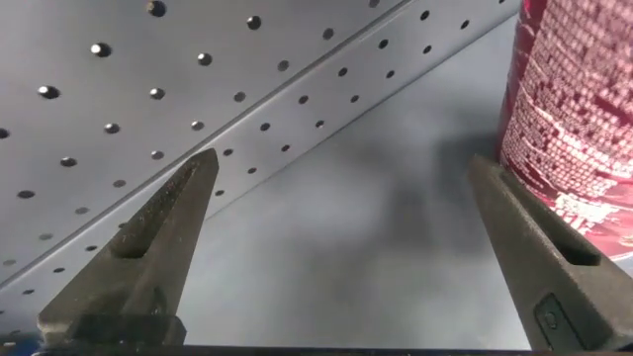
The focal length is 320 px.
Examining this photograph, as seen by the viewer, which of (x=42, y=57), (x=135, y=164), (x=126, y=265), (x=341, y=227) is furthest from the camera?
(x=341, y=227)

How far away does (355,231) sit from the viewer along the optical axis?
174 millimetres

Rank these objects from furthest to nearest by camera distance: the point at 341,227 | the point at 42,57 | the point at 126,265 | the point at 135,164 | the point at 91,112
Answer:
the point at 341,227
the point at 135,164
the point at 91,112
the point at 42,57
the point at 126,265

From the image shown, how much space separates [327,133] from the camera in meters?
0.196

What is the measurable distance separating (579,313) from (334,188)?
127mm

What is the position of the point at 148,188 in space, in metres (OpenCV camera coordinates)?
(-0.086, 0.004, 0.166)

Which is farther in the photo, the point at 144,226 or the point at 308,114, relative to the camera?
the point at 308,114

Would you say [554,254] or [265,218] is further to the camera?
[265,218]

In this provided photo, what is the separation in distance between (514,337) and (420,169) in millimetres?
87

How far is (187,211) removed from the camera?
0.102 metres

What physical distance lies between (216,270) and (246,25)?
137 mm

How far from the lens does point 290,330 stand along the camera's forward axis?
167 millimetres

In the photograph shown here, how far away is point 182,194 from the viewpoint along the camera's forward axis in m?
0.099

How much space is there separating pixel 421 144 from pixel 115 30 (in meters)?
0.148

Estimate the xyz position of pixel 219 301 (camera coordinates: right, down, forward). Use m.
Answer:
(-0.056, 0.069, 0.186)

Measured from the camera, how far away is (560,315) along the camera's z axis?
7.7 cm

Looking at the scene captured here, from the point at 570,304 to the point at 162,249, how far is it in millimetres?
100

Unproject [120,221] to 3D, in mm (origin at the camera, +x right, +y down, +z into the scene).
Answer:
(-107, 22, 175)

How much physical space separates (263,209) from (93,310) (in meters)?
0.132

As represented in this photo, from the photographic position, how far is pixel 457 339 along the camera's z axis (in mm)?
142

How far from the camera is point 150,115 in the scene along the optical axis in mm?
136

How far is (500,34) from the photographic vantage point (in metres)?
0.190

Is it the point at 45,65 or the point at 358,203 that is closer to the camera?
the point at 45,65
